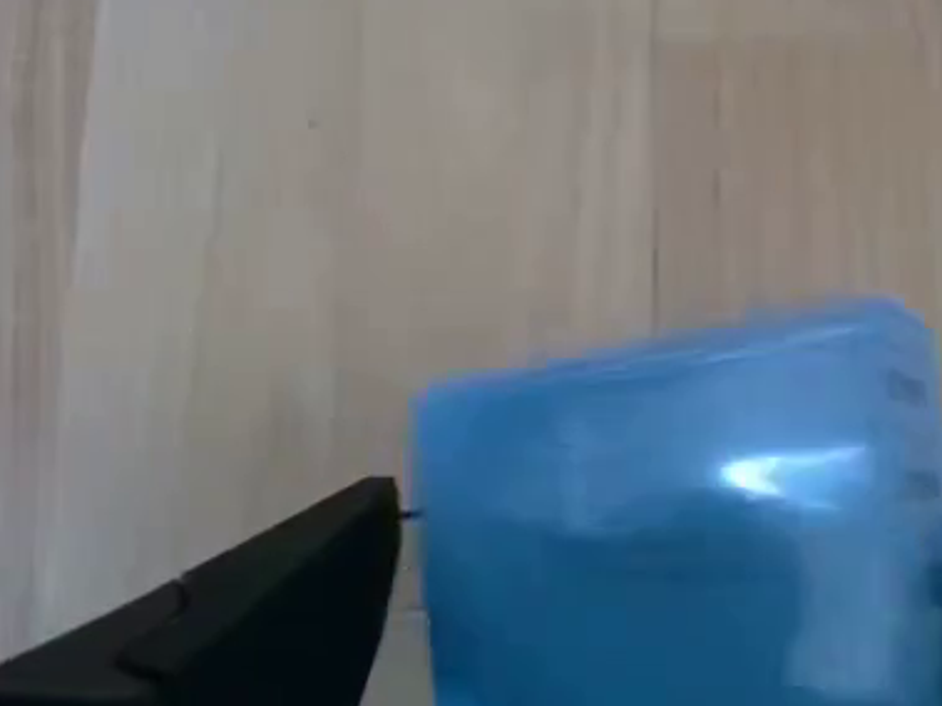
How far away from the viewer does the light blue block sit?
A. 3.4 cm B. 7.7 cm C. 2.2 cm D. 5.1 cm
Answer: B
